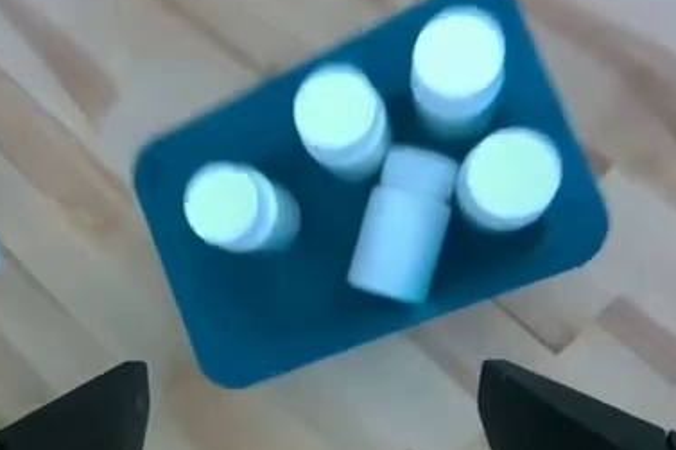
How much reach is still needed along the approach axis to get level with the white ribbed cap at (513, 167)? 13.5 cm
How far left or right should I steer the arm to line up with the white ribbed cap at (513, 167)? right: 8.4 cm
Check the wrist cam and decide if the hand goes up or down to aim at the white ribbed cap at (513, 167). up
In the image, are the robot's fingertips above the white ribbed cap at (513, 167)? no
